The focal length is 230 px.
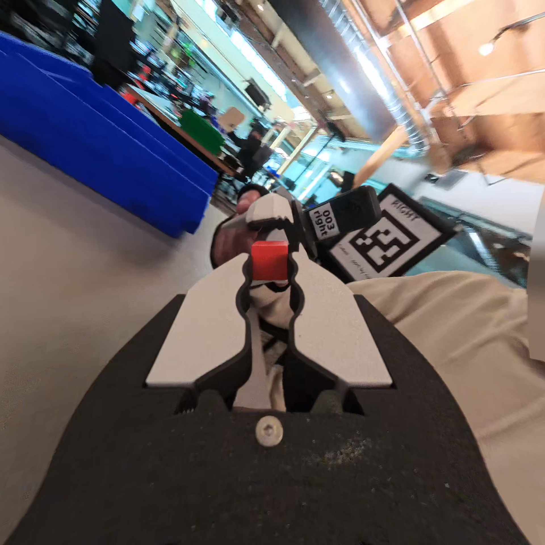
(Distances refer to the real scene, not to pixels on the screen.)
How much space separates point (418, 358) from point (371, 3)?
15.734ft

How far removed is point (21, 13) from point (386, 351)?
3.989 m

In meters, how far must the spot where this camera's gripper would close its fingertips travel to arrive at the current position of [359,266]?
0.682

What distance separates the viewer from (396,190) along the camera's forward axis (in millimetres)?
715

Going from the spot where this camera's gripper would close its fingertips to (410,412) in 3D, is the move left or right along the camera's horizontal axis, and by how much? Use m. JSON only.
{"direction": "right", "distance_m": 0.035}

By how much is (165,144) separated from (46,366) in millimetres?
476

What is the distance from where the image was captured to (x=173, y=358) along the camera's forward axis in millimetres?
69

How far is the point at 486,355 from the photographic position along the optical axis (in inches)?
11.83

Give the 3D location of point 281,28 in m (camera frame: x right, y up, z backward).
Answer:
(0.173, 4.886, -4.579)

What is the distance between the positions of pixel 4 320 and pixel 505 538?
0.258 metres

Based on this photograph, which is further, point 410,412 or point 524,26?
point 524,26

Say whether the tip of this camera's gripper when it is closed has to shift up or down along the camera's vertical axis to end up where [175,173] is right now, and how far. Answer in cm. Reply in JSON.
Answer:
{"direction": "up", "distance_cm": 13.2}

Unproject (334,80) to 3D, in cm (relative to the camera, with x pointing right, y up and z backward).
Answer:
(96.5, 297.9, -354.1)

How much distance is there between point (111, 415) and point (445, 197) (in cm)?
513.7

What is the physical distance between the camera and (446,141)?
4.025 m

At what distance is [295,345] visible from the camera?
0.072 metres

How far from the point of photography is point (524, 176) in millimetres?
3223

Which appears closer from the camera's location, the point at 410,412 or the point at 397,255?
the point at 410,412

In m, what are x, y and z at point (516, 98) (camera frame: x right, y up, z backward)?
(2.684, 1.908, -2.513)

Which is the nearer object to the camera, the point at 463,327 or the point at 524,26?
the point at 463,327

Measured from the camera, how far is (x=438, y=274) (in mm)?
450

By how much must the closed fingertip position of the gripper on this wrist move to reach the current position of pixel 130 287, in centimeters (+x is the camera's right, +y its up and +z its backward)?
(-15.7, -2.7, -11.2)

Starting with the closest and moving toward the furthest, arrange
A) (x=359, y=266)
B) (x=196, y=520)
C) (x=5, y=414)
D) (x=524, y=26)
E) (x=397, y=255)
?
1. (x=196, y=520)
2. (x=5, y=414)
3. (x=397, y=255)
4. (x=359, y=266)
5. (x=524, y=26)

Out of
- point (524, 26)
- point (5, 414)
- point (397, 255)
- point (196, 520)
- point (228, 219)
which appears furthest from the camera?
point (524, 26)

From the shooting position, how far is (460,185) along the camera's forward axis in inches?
152.25

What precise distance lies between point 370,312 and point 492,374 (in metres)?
0.328

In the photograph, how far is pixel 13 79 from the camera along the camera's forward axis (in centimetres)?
26.2
